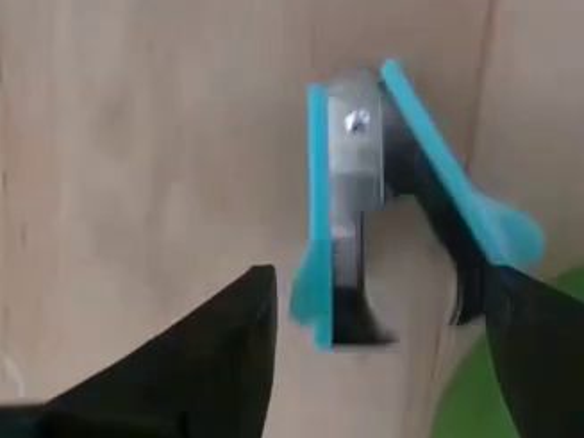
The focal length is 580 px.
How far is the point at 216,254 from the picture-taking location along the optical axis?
132mm

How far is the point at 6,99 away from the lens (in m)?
0.126

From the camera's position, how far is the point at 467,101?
118mm

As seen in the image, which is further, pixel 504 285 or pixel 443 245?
pixel 443 245

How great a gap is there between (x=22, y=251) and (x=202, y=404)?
0.089m

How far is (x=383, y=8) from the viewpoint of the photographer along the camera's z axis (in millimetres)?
114

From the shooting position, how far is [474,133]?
0.393 ft

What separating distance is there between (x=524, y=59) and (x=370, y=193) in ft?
0.140

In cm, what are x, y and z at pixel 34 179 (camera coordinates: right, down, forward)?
(-5.6, -0.9, 13.0)

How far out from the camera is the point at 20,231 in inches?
5.27

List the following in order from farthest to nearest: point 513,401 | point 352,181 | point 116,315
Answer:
point 116,315, point 352,181, point 513,401

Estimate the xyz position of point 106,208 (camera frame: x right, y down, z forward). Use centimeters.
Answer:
(-4.1, -0.3, 13.1)

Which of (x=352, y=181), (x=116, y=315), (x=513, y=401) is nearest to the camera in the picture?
(x=513, y=401)

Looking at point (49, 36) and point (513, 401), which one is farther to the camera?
point (49, 36)

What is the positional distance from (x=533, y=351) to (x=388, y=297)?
0.161 ft

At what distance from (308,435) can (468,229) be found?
0.217ft

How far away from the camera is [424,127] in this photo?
0.112 meters

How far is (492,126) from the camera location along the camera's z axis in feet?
0.390

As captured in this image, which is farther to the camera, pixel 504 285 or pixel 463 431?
pixel 463 431

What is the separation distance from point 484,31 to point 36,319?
0.119 m

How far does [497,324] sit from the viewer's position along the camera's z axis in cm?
9.8

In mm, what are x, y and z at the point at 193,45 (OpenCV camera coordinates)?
(-20, -36, 119)

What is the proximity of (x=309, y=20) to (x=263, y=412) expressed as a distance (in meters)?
0.075
